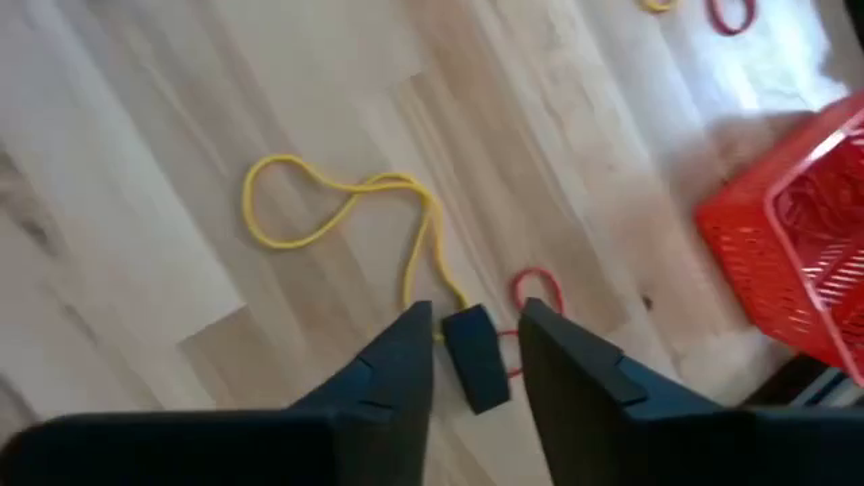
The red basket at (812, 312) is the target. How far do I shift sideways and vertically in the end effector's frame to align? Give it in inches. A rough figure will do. right 7 inches, down 2 inches
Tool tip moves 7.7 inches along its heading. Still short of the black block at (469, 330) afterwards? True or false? false
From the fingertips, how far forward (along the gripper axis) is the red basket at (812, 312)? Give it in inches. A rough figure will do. 4 inches
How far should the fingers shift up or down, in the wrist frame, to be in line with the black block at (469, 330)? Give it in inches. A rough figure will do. down 2 inches
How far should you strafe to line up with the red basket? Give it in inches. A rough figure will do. right 7 inches
